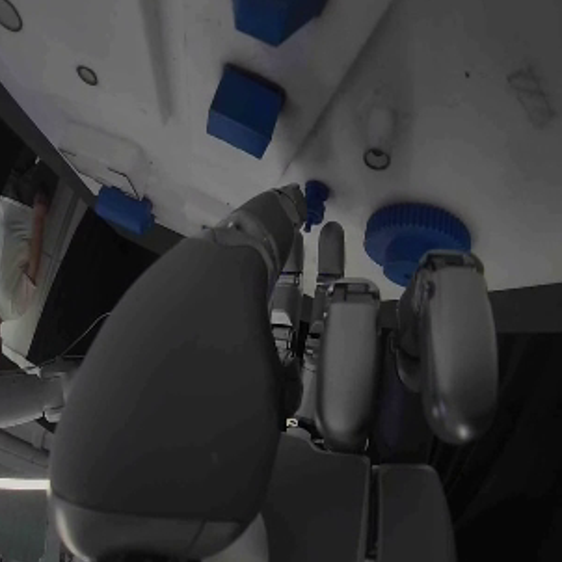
[INFO] estimated depth of point <354, 192> (cm): 13
[INFO] point <159, 110> observed depth (cm): 10
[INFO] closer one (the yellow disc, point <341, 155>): no yellow disc in this image
